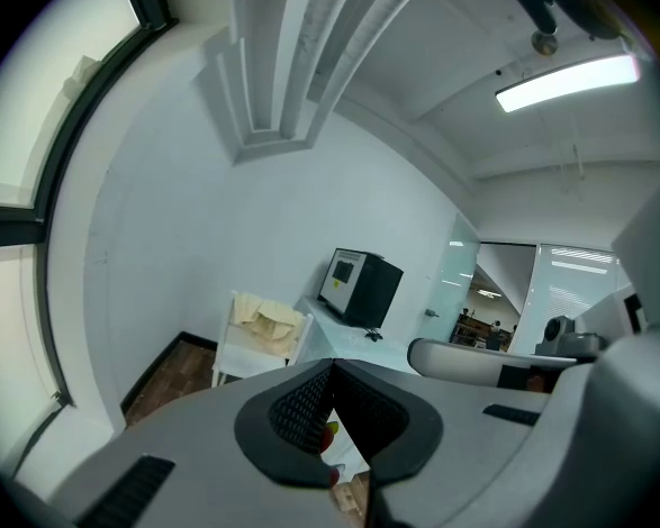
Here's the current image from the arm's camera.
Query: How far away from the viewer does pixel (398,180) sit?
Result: 1.68 metres
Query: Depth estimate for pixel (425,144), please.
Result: 1.90 metres
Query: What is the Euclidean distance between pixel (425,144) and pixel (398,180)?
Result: 0.97 metres
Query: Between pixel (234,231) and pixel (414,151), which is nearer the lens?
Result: Pixel (234,231)
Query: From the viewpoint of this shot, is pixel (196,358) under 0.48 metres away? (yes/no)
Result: No
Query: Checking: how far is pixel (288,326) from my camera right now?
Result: 0.61 metres
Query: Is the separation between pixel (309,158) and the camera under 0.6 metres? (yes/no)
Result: No
